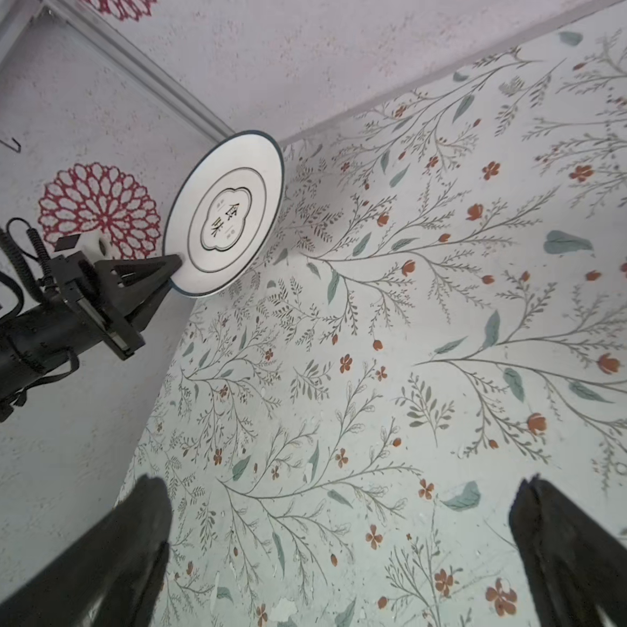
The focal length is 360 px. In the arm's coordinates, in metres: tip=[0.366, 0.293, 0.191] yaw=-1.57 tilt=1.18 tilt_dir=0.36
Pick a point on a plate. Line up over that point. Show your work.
Plate: pixel (228, 215)
Where the gripper would land: (552, 532)
Gap right in the picture ≈ -0.217 m
Gap up in the picture ≈ 0.277 m
Picture right, in the arm's axes = (cos(yaw), sin(yaw)) = (cos(-1.57), sin(-1.57)) = (0.001, -1.000)
Picture up, in the arm's axes = (-sin(yaw), cos(yaw)) = (1.000, 0.001)
Move = gap right × picture right + gap up × picture up = -0.217 × (0.001, -1.000) + 0.277 × (1.000, 0.001) = (0.277, 0.217) m
Target = tip + move = (0.366, 0.293) + (0.277, 0.217) = (0.643, 0.510) m
Distance to move = √(0.277² + 0.217²) = 0.352 m
Already lined up (within 0.02 m)? 0.352 ≥ 0.02, so no
